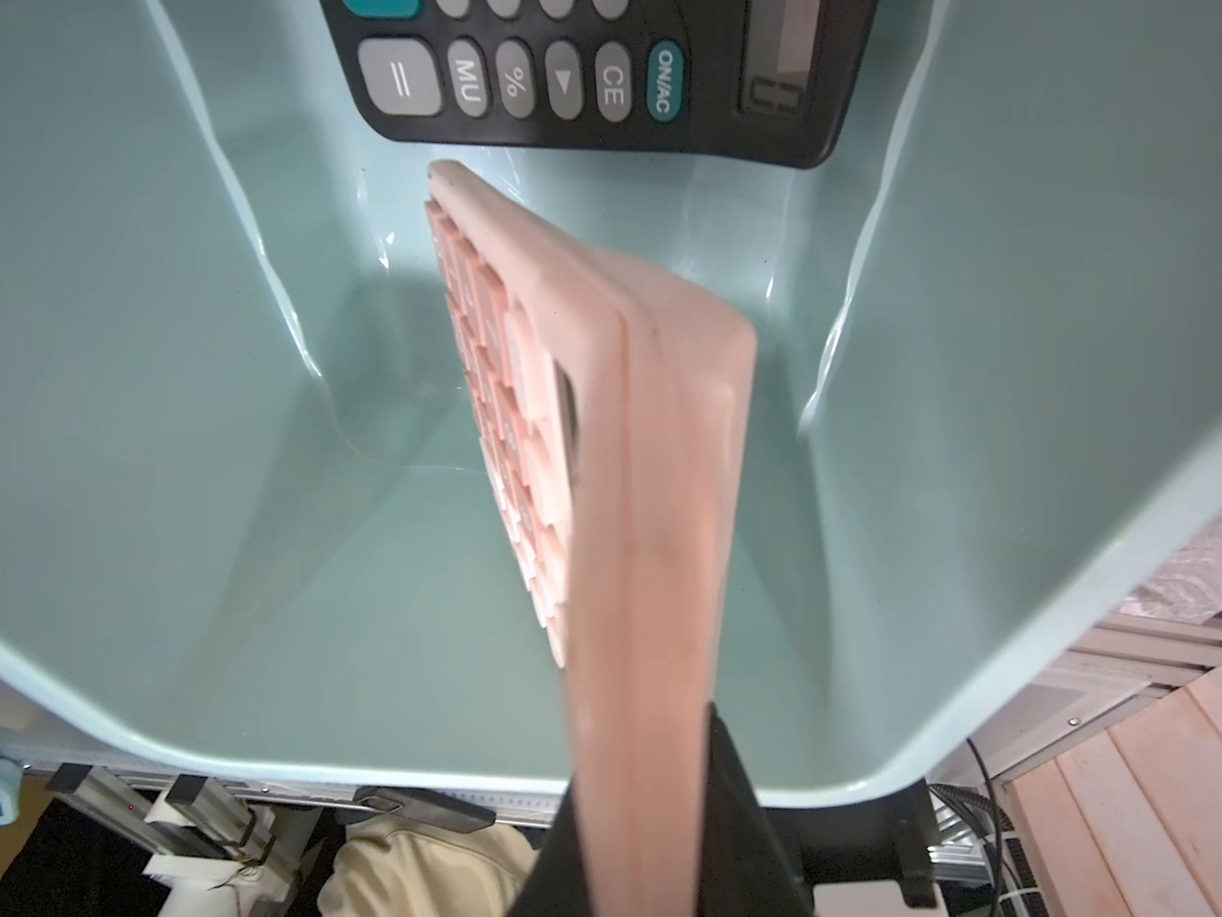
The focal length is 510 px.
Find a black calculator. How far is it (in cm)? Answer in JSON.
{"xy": [715, 78], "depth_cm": 14.1}
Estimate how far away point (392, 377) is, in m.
0.222
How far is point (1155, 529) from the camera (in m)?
0.070
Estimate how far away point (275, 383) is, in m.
0.172
